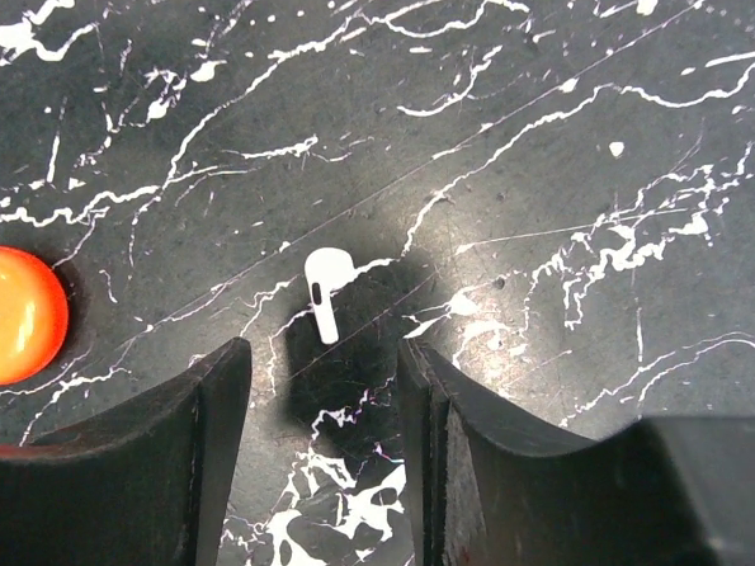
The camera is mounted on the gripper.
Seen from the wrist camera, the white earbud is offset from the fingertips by 0.1 cm to the right.
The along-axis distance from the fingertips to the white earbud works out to 3.7 cm.
